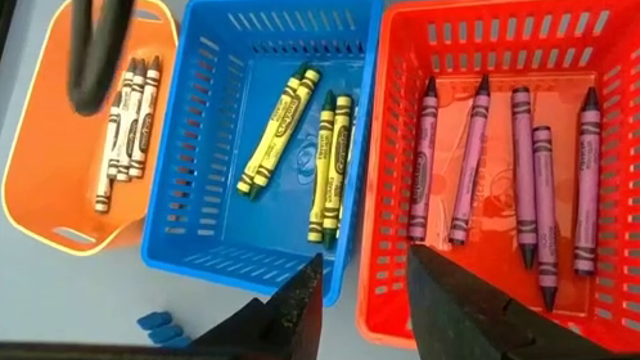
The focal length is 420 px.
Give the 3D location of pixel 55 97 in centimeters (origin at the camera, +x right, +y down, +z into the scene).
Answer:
(-17.7, -5.6, 27.7)

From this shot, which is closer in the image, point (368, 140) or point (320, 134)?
point (368, 140)

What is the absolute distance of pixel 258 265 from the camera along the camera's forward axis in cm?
22.9

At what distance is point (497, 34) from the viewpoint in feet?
0.644

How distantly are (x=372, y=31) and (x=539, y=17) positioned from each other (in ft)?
0.236

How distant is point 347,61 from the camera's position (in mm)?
256

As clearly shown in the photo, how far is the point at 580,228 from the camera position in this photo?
0.197 meters

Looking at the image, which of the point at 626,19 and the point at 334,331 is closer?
the point at 626,19

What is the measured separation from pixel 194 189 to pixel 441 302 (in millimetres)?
197

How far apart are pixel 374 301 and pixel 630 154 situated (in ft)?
0.407

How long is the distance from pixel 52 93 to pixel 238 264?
0.176 metres

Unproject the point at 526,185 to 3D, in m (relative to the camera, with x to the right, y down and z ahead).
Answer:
(0.102, 0.003, 0.207)

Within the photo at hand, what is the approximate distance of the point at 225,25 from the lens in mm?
250

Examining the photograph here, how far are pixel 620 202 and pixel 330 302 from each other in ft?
0.436

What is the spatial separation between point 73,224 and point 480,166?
0.261m

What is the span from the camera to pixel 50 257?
1.048 feet

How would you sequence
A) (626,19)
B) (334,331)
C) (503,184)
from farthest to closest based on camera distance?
(334,331)
(503,184)
(626,19)

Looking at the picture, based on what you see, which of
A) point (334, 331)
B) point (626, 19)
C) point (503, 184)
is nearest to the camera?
point (626, 19)

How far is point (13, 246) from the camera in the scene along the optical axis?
336 mm

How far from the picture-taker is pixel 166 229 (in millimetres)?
231

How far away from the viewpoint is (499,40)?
0.653ft

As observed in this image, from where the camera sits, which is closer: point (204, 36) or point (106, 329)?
point (204, 36)

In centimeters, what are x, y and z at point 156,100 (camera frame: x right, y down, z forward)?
(-11.9, -5.7, 30.1)
